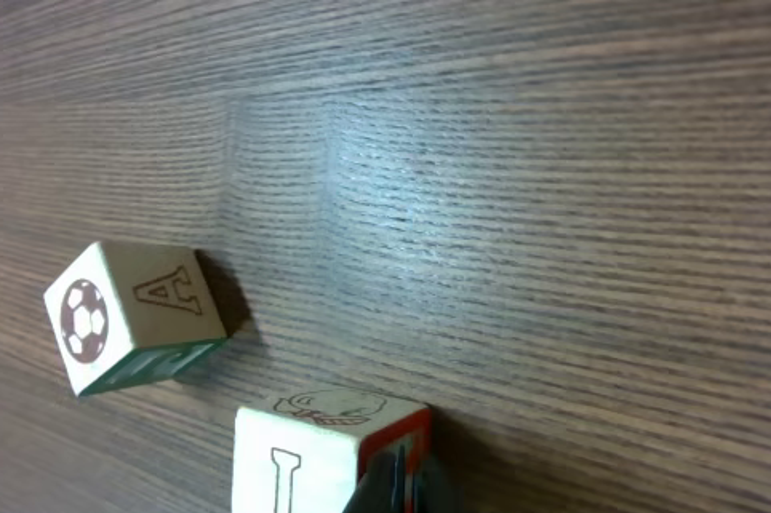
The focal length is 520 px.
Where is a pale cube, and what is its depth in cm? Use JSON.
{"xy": [136, 325], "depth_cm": 12.5}
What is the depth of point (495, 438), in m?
0.11
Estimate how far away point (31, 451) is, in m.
0.20
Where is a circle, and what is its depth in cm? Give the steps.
Position in the image: (83, 306)
Edge pixels: (84, 278), (84, 363)
Size in pixels = 363 - 278 = 85 px
Actual size ≈ 2.1 cm
Distance = focal length × actual size / size in pixels = 520 × 2.1 / 85 = 12.8 cm
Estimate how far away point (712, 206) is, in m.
0.09
